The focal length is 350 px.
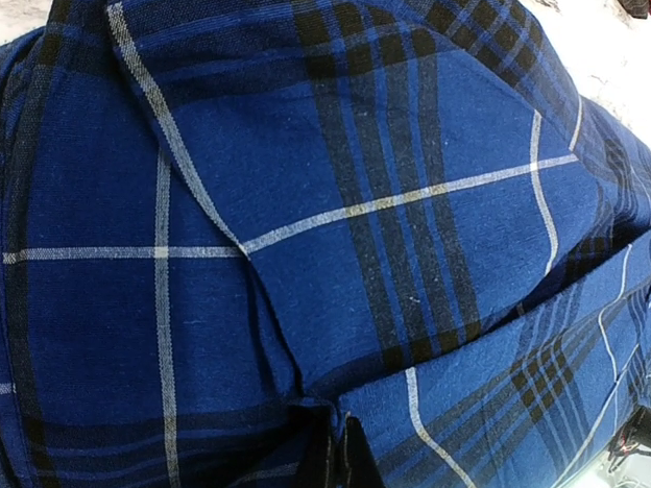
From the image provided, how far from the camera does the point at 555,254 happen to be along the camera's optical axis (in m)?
0.13

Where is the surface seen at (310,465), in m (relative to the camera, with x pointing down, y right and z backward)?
(0.048, -0.004, -0.066)

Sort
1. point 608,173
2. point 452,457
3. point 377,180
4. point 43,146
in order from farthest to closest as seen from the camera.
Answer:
1. point 608,173
2. point 452,457
3. point 377,180
4. point 43,146

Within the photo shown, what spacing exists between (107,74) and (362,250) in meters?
0.09

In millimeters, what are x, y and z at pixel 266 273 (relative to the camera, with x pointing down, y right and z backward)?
(8, -16, -96)

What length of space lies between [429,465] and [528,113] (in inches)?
5.95

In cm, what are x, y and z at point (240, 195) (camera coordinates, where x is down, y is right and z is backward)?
(-1.3, -2.3, -9.1)

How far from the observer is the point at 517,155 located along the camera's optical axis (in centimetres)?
11.9

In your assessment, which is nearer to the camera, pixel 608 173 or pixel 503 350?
pixel 503 350

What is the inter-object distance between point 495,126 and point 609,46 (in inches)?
9.32

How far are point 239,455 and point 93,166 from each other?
0.312ft

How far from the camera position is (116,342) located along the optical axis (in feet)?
0.25

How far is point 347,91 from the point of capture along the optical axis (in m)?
0.10

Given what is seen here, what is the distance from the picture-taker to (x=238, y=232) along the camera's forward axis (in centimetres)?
9.2

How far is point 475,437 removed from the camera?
5.31 inches

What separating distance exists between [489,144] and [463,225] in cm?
3.3

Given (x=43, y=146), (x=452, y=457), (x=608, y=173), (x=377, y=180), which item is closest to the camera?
(x=43, y=146)

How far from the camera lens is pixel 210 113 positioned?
0.09m

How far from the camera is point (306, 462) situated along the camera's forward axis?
6.8cm

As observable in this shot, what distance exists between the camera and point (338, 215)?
0.10m

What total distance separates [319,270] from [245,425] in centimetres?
5.2

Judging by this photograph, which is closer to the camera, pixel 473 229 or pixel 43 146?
pixel 43 146

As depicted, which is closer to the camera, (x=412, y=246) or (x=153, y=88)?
(x=153, y=88)
